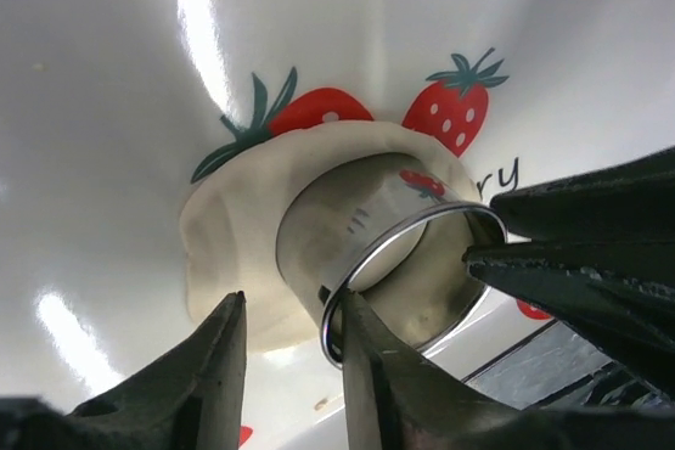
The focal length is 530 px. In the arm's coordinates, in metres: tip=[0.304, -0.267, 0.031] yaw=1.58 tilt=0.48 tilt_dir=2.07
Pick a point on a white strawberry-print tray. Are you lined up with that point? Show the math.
White strawberry-print tray: at (22, 84)
Going straight down, the gripper lands at: (293, 302)
Error right in the picture ≈ -0.050 m
Error up in the picture ≈ 0.067 m
Picture right, in the arm's axes = (cos(yaw), sin(yaw)) = (cos(1.58), sin(1.58)) = (-0.009, 1.000)
Picture up, in the arm's axes = (-sin(yaw), cos(yaw)) = (-1.000, -0.009)
Move = error right * picture right + error up * picture up = -0.050 * (-0.009, 1.000) + 0.067 * (-1.000, -0.009) = (-0.067, -0.051) m
New position = tip + move = (0.304, -0.267) + (-0.067, -0.051) = (0.237, -0.318) m
Distance to move = sqrt((-0.067)^2 + (-0.051)^2) = 0.084 m
Lined up (within 0.02 m)? 0.084 >= 0.02, so no
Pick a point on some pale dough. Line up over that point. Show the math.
Pale dough: at (237, 203)
Going straight down, the gripper lands at: (293, 302)
Error right in the picture ≈ -0.010 m
Error up in the picture ≈ 0.028 m
Picture right, in the arm's axes = (cos(yaw), sin(yaw)) = (cos(1.58), sin(1.58)) = (-0.009, 1.000)
Picture up, in the arm's axes = (-sin(yaw), cos(yaw)) = (-1.000, -0.009)
Move = error right * picture right + error up * picture up = -0.010 * (-0.009, 1.000) + 0.028 * (-1.000, -0.009) = (-0.028, -0.010) m
New position = tip + move = (0.304, -0.267) + (-0.028, -0.010) = (0.276, -0.277) m
Distance to move = sqrt((-0.028)^2 + (-0.010)^2) = 0.030 m
Lined up to begin with (within 0.02 m)? 0.030 >= 0.02, so no
